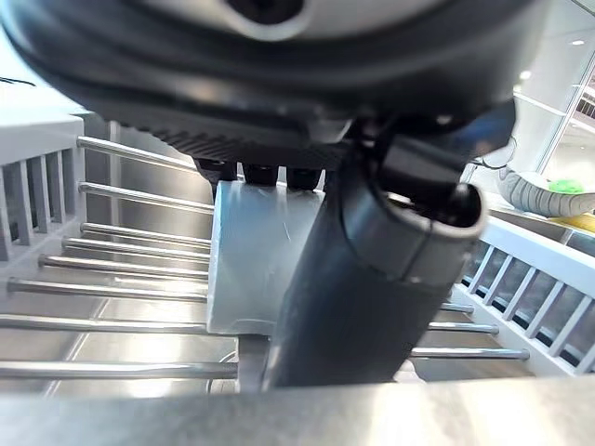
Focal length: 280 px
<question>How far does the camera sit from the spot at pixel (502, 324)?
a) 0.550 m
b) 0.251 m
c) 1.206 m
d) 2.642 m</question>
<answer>b</answer>
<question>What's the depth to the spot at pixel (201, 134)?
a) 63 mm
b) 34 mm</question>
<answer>a</answer>
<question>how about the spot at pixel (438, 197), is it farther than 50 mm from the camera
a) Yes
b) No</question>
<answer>a</answer>
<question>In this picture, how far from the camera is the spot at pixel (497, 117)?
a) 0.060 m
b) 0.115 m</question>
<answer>a</answer>
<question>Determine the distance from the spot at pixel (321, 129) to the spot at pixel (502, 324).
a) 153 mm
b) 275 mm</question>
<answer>b</answer>
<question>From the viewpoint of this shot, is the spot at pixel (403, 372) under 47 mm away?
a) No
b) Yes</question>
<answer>a</answer>
